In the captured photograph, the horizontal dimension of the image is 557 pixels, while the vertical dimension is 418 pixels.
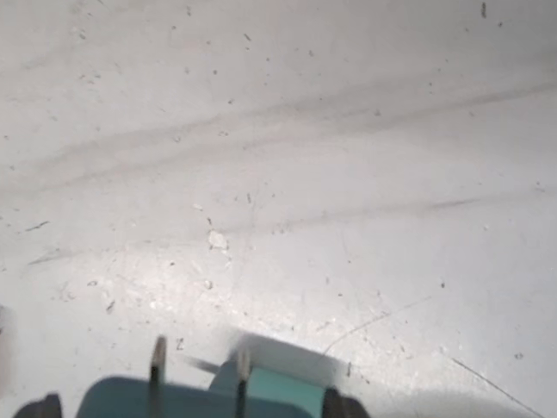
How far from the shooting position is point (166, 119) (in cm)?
23.6

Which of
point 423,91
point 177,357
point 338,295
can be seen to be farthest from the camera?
point 177,357

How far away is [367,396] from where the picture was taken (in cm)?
24.2

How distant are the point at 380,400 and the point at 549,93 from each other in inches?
4.74

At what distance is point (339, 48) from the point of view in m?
0.214

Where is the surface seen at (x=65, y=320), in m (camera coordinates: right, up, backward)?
(-0.100, -0.047, -0.270)

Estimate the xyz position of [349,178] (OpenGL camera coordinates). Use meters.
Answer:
(0.025, 0.012, -0.225)

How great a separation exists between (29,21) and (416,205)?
0.588 feet

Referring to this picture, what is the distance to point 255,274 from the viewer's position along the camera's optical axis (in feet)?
0.795

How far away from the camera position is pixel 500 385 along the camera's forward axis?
0.230 m

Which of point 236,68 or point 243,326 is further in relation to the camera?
point 243,326

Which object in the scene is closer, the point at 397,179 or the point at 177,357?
the point at 397,179

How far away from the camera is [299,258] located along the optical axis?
0.236m

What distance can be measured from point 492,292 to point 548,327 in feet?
0.063

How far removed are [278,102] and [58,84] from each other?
10.1cm

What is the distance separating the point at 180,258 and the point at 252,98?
0.071 m

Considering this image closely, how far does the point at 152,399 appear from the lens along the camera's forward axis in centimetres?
8.5

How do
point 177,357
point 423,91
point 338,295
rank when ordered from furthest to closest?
point 177,357, point 338,295, point 423,91

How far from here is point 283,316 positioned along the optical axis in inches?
9.58

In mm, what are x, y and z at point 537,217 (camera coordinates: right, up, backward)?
(85, 0, -214)

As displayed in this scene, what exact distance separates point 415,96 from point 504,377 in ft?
0.316

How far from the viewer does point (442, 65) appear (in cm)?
20.8
